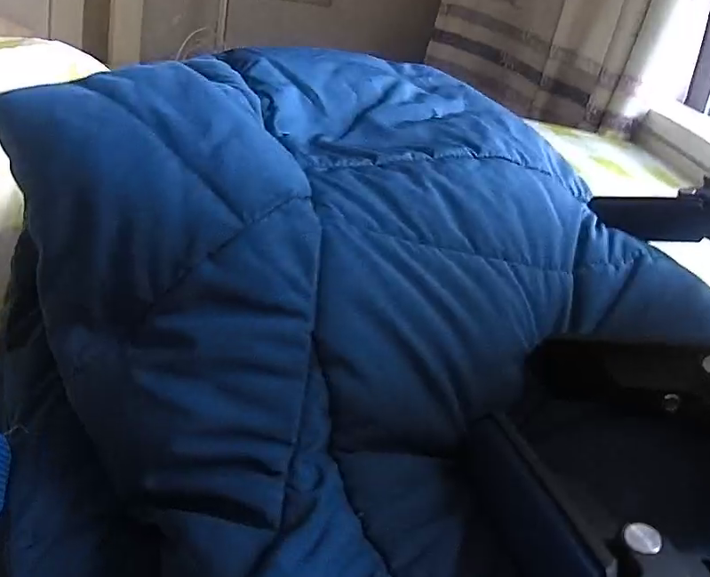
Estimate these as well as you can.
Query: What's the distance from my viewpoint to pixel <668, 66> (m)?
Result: 0.672
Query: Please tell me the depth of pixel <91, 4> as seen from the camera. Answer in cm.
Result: 92.0
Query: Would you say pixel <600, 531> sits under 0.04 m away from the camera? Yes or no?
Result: No
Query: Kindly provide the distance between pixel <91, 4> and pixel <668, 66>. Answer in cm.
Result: 106.1
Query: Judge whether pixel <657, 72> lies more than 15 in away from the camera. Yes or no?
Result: Yes
